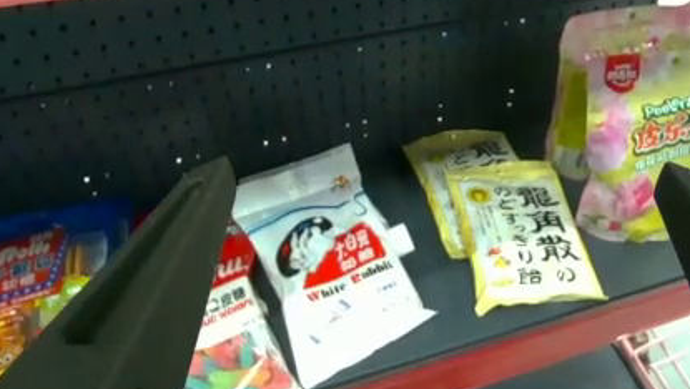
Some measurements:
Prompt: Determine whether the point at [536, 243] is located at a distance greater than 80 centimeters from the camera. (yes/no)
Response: No.

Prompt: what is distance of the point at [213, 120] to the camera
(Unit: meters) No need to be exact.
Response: Approx. 0.62 meters.

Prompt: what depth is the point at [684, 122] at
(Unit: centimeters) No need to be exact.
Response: Approx. 50 centimeters.

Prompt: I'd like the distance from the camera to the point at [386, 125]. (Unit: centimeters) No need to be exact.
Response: Approx. 68 centimeters.

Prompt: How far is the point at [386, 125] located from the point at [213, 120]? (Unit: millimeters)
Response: Approx. 201 millimeters.

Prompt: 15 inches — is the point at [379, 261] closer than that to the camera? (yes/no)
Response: No.

